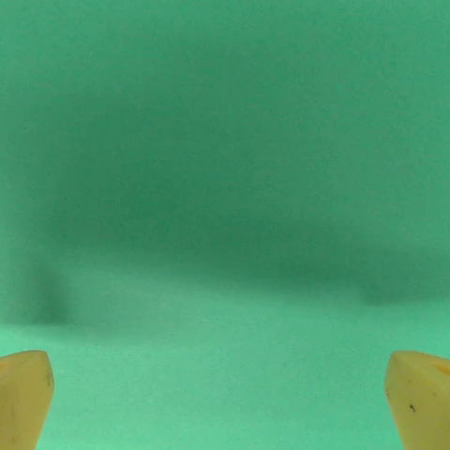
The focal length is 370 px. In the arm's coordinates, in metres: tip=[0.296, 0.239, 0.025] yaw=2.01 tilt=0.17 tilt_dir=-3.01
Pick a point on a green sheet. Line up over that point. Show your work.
Green sheet: at (217, 187)
Going straight down, the gripper lands at: (216, 327)
Gap right in the image ≈ 0.000 m
Gap up in the image ≈ 0.043 m
Image right, in the arm's axes = (cos(yaw), sin(yaw)) = (cos(2.01), sin(2.01)) = (-0.425, 0.905)
Image up, in the arm's axes = (-sin(yaw), cos(yaw)) = (-0.905, -0.425)
Move = gap right × image right + gap up × image up = 0.000 × (-0.425, 0.905) + 0.043 × (-0.905, -0.425) = (-0.039, -0.018) m
Target = tip + move = (0.296, 0.239) + (-0.039, -0.018) = (0.257, 0.221) m
Length of the move = √((-0.039)² + (-0.018)²) = 0.043 m
Already lined up (within 0.02 m)? 0.043 ≥ 0.02, so no
